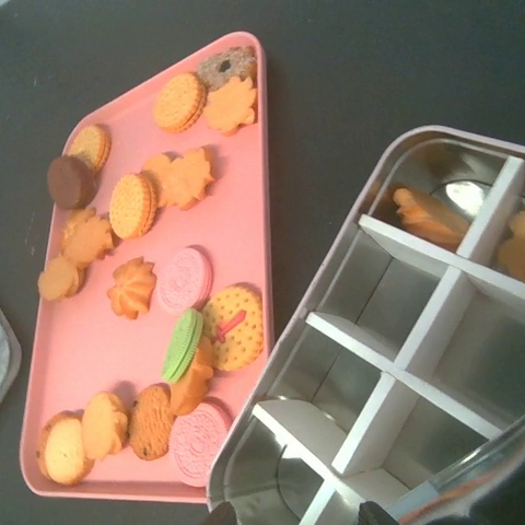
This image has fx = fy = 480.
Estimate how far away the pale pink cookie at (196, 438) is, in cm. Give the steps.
Real size ≈ 4.5 cm
Edge pixels: (179, 478), (211, 404)
Size in pixels = √((211 − 179)² + (478 − 404)²) = 81 px
Depth = focal length × real size / size in pixels = 480 × 4.5 / 81 = 26.7 cm
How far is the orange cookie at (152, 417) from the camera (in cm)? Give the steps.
Real size ≈ 4.3 cm
Edge pixels: (149, 460), (155, 385)
Size in pixels = √((155 − 149)² + (460 − 385)²) = 75 px
Depth = focal length × real size / size in pixels = 480 × 4.3 / 75 = 27.5 cm
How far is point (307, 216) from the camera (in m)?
0.27
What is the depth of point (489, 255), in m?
0.18
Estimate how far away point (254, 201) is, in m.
0.29
